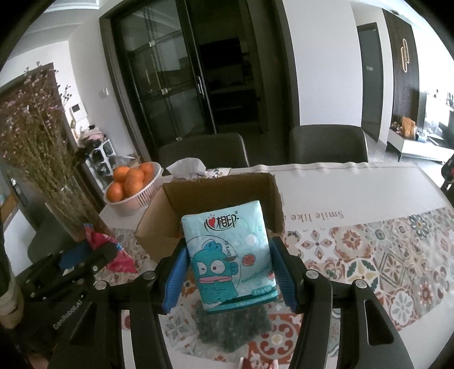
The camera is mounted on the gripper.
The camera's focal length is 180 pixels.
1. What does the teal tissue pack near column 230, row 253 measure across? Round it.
I'd put it at 2 in.
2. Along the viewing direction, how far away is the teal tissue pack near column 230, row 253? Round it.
Roughly 4 in from the viewpoint.
